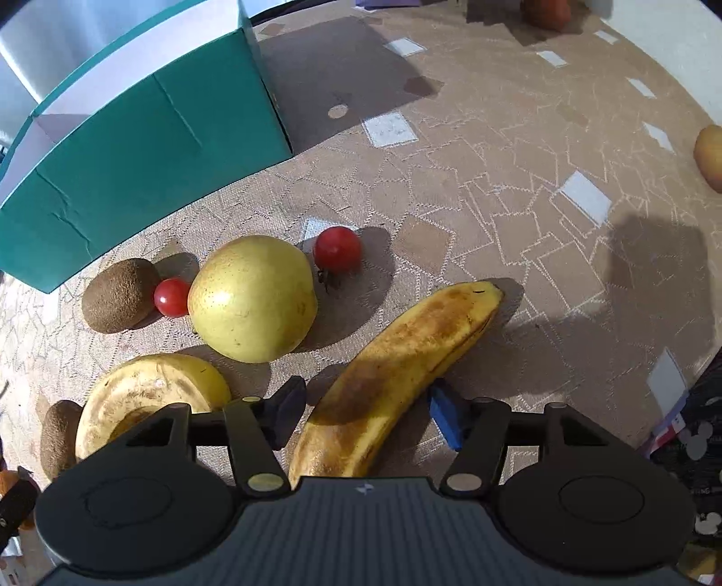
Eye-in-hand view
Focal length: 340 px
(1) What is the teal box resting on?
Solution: A patterned table surface
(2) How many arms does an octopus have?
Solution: Eight
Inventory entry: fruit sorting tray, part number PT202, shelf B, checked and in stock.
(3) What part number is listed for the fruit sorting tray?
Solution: PT202
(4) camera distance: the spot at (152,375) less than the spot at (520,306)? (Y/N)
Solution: Y
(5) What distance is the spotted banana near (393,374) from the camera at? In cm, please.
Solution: Around 13.8 cm.
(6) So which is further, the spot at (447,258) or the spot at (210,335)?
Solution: The spot at (447,258) is the farther one.
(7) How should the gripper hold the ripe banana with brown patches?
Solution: Gently, without squeezing hard
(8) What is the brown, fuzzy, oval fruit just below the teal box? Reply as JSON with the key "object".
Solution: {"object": "kiwi"}
